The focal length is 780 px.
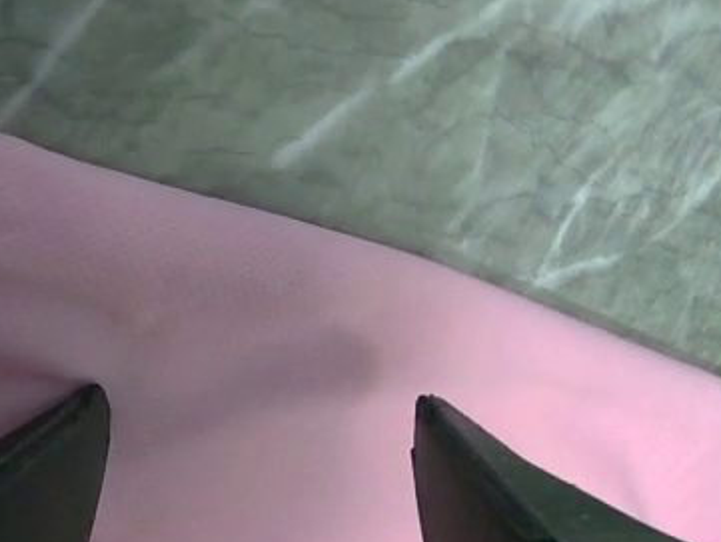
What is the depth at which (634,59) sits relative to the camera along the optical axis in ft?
0.63

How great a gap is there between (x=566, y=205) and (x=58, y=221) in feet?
0.40

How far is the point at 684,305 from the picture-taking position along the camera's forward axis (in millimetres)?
242

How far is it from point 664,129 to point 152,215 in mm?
135

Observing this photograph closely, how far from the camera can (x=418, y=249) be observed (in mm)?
178

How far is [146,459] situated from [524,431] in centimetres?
11.3

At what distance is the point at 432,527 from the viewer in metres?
0.13

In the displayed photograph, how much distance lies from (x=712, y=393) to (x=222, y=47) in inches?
8.29

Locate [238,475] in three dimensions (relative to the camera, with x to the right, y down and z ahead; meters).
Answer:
(-0.029, 0.048, 0.179)

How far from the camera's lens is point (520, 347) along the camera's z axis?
0.688 ft

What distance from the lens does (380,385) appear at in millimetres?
191

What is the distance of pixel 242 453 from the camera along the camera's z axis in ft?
0.58

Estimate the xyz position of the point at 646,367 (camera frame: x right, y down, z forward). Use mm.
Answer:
(86, 29, 244)

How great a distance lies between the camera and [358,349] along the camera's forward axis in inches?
7.11

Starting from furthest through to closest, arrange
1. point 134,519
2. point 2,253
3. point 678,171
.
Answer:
1. point 678,171
2. point 134,519
3. point 2,253

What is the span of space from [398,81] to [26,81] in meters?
0.07

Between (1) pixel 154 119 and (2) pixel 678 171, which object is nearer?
(1) pixel 154 119

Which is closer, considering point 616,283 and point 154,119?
point 154,119

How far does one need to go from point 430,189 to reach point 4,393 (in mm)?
97

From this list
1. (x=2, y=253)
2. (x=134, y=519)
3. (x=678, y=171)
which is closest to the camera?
(x=2, y=253)

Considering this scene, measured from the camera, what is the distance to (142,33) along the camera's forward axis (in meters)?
0.13

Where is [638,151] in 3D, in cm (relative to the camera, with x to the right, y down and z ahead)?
(6.9, -3.0, 20.5)

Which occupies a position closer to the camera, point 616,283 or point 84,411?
point 84,411
